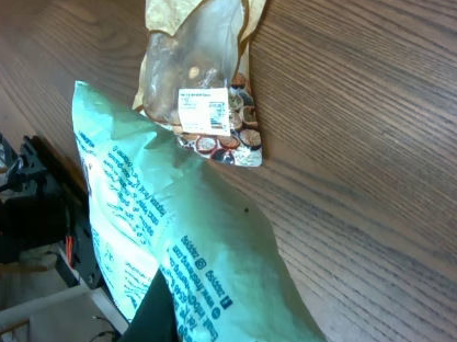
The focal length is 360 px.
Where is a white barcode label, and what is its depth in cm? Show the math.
Position in the image: (204, 106)
Edges: (203, 89), (204, 133)
Size in the image = √((204 - 203)² + (133 - 89)²) = 44 px
Actual size ≈ 3.7 cm
Distance = focal length · actual size / size in the image = 360 · 3.7 / 44 = 30.3 cm
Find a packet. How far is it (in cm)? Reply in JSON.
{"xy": [176, 224], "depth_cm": 8.7}
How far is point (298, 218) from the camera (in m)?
0.289
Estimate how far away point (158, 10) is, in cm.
34.7
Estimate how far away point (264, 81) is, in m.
0.306
